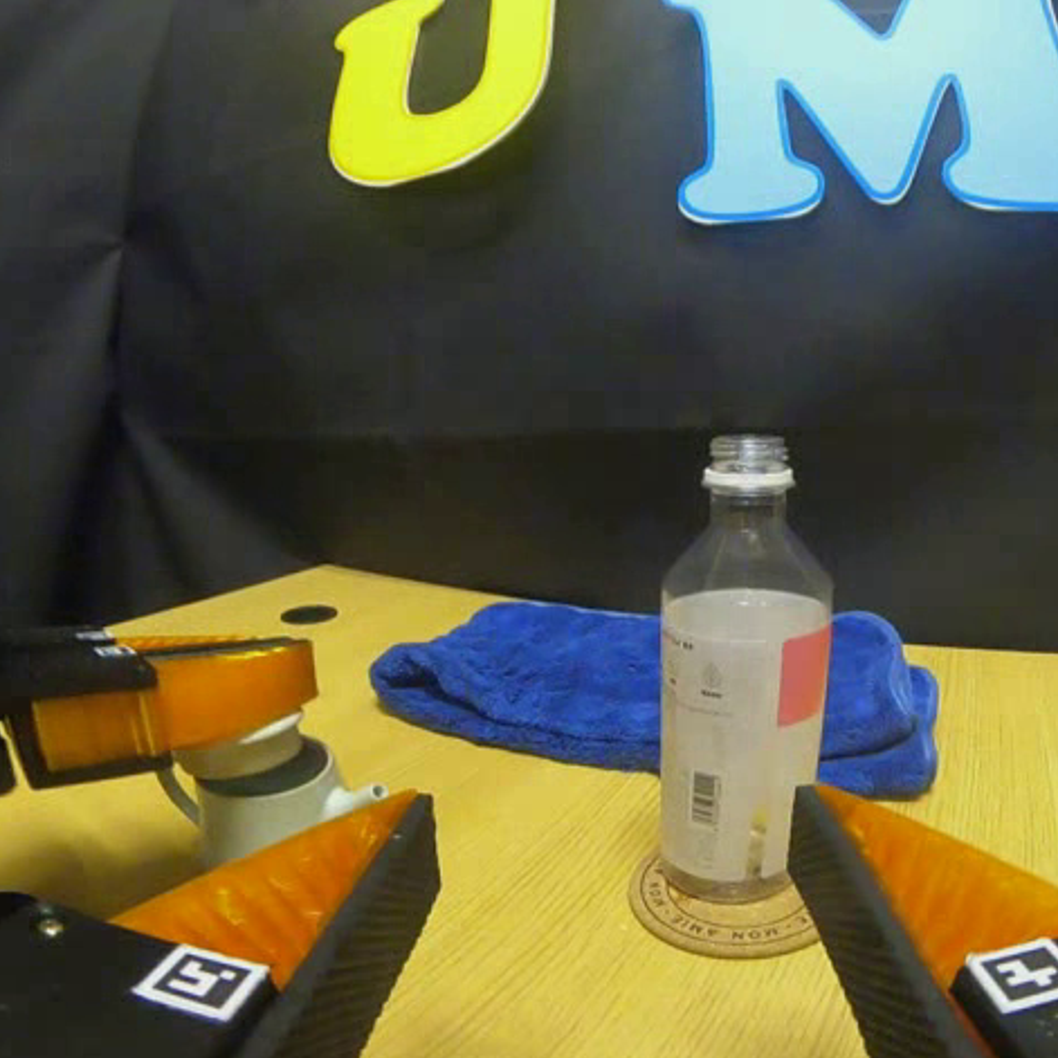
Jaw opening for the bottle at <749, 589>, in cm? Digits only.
5.5

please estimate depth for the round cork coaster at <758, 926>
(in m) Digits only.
0.228

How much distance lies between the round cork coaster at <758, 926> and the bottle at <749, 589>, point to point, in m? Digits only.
0.155

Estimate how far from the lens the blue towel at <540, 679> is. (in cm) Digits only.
43.2

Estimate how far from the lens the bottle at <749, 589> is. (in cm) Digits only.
22.6

